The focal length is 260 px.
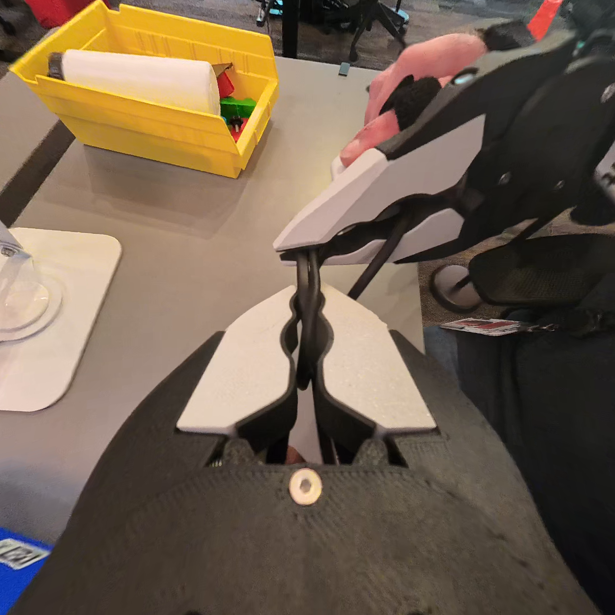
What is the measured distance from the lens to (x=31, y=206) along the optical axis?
371 mm

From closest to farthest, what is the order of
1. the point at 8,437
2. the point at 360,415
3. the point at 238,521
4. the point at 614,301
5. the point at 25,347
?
1. the point at 238,521
2. the point at 360,415
3. the point at 614,301
4. the point at 8,437
5. the point at 25,347

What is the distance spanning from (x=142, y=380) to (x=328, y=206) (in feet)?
0.955

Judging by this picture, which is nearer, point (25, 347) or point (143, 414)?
point (143, 414)

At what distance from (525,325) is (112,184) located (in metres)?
0.611

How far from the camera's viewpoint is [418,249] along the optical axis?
0.483 ft

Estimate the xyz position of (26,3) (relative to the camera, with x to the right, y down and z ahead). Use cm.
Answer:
(-202.9, -219.1, 186.1)

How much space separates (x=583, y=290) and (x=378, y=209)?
12.53 inches

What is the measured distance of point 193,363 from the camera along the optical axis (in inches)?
3.18

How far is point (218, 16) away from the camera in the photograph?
200.0 centimetres

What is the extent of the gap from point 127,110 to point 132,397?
36.7 cm

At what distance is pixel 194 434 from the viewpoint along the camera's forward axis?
6.2cm

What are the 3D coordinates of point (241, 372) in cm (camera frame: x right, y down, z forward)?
(-2.0, 2.0, 7.7)

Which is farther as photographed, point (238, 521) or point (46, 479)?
point (46, 479)

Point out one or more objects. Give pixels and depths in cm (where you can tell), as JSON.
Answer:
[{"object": "grey table", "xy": [186, 239], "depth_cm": 36.8}, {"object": "black cable", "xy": [307, 319]}]

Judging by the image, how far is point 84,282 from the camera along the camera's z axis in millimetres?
328

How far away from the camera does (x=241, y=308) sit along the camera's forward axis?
0.333 metres

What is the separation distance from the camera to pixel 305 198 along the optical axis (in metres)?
0.414
